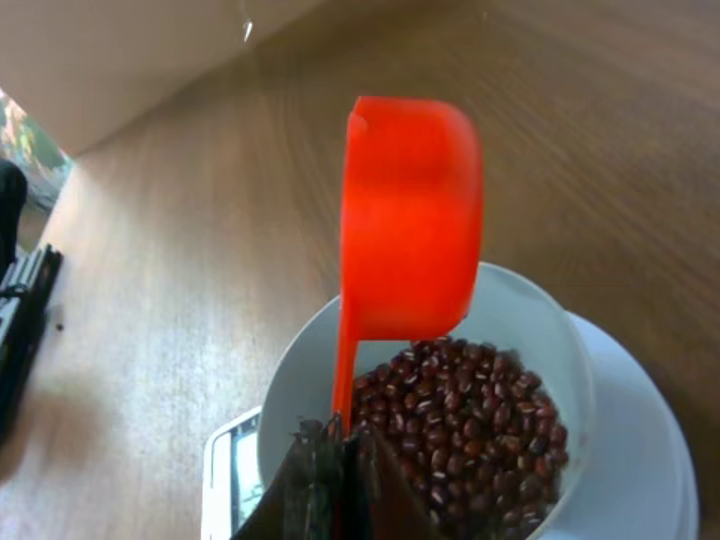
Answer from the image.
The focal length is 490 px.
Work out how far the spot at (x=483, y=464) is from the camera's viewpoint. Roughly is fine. Approximately 18 cm.
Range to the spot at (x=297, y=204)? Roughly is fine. Approximately 44 cm.
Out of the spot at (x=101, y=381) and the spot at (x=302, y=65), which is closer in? The spot at (x=101, y=381).
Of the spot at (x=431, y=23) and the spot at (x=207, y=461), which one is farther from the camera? The spot at (x=431, y=23).
